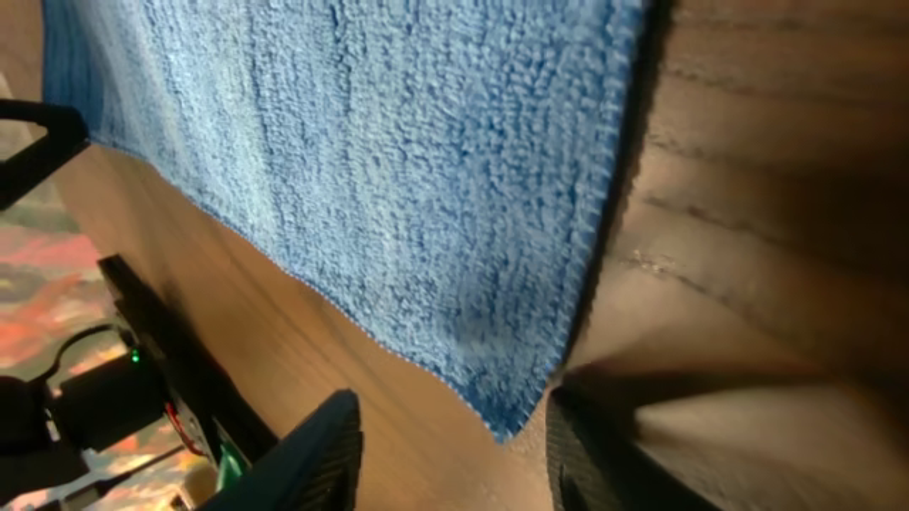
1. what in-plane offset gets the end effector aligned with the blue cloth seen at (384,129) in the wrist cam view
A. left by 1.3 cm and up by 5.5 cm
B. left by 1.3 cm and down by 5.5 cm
A
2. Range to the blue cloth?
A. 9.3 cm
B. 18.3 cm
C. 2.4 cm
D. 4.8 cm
A
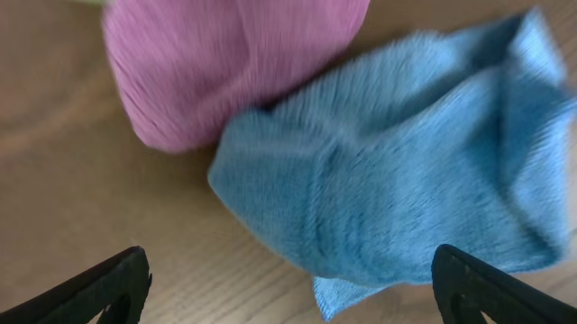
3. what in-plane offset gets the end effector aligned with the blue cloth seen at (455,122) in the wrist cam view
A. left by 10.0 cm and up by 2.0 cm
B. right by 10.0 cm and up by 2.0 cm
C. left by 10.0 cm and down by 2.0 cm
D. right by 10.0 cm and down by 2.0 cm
B
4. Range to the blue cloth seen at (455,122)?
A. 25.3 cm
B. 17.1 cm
B
